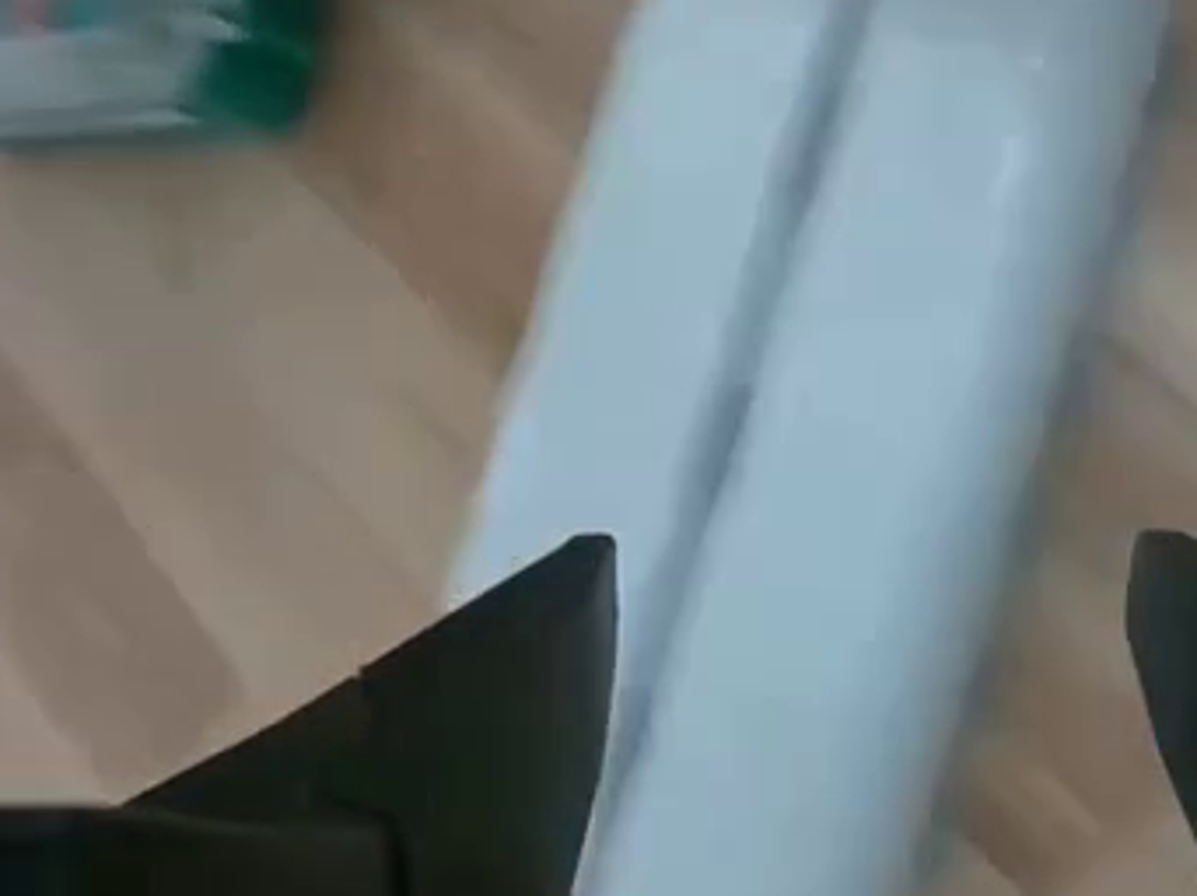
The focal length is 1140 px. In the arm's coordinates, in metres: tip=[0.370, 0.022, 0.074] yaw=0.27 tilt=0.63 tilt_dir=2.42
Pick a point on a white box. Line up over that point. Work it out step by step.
White box: at (817, 411)
Going straight down, the gripper lands at: (971, 570)
Offset right in the picture ≈ -0.024 m
Offset up in the picture ≈ 0.023 m
Picture right, in the arm's axes = (cos(yaw), sin(yaw)) = (cos(0.27), sin(0.27)) = (0.964, 0.267)
Picture up, in the arm's axes = (-sin(yaw), cos(yaw)) = (-0.267, 0.964)
Move = offset right * picture right + offset up * picture up = -0.024 * (0.964, 0.267) + 0.023 * (-0.267, 0.964) = (-0.029, 0.016) m
New position = tip + move = (0.370, 0.022) + (-0.029, 0.016) = (0.341, 0.038) m
Distance to move = sqrt((-0.029)^2 + 0.016^2) = 0.033 m
Lined up already (within 0.02 m)? 0.033 >= 0.02, so no
